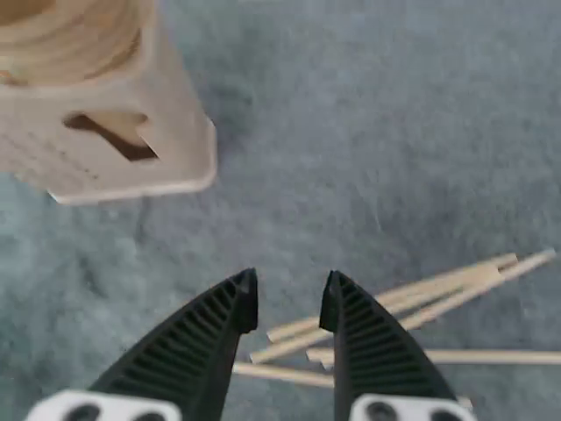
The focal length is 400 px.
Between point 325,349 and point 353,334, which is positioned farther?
point 325,349

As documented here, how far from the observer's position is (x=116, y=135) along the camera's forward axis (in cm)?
26.6

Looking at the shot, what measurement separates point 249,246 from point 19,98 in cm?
17.6

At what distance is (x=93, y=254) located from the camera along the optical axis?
0.327 metres

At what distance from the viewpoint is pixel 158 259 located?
0.317 meters

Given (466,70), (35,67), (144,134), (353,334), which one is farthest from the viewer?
(466,70)

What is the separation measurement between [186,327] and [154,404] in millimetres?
26

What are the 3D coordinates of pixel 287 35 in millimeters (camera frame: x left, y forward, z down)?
(-10, 368, -157)

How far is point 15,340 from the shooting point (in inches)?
12.35

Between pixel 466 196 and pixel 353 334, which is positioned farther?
pixel 466 196

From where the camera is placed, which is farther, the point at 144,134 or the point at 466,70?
the point at 466,70

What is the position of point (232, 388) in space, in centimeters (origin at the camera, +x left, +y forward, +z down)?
(3.1, 28.5, 13.0)

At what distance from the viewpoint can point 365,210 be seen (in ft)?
1.018

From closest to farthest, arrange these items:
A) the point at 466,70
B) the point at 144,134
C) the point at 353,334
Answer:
the point at 353,334 → the point at 144,134 → the point at 466,70

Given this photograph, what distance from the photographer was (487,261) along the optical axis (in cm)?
28.9

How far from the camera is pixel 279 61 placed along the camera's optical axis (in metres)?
0.360

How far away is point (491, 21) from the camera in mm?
349

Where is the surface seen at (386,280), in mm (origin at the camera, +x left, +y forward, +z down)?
(-81, 294, 55)

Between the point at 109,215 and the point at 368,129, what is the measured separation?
0.229 metres

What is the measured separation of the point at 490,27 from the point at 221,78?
0.786ft

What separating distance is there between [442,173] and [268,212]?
5.49 inches

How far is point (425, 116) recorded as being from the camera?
32.9 centimetres

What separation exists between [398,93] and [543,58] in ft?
0.402
